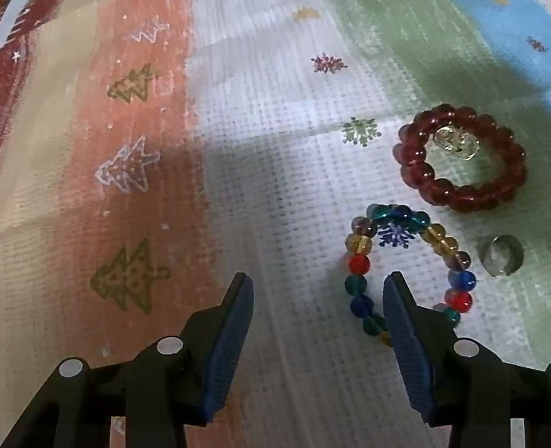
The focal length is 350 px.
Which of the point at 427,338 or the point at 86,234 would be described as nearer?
the point at 427,338

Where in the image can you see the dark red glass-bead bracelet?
(462,166)

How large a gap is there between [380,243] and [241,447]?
0.110m

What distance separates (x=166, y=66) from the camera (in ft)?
0.706

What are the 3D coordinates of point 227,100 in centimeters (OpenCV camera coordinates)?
(-3.0, -7.3, 19.6)

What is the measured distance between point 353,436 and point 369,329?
47 mm

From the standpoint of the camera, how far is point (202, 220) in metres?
0.167

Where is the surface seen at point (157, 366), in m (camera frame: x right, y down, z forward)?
(-0.029, 0.034, 0.074)

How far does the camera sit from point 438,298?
5.49 inches

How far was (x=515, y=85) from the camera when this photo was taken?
183 millimetres

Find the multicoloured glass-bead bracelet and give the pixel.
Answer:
(407, 270)

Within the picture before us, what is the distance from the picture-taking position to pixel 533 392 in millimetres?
57

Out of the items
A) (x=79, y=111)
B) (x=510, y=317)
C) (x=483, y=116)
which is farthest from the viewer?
(x=79, y=111)

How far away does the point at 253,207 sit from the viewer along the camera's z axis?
0.548 feet

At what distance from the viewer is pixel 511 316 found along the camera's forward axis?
5.14 inches

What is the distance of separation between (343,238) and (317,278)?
0.072ft

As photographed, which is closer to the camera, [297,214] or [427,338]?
[427,338]

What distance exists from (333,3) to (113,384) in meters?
0.278

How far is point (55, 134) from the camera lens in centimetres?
20.6
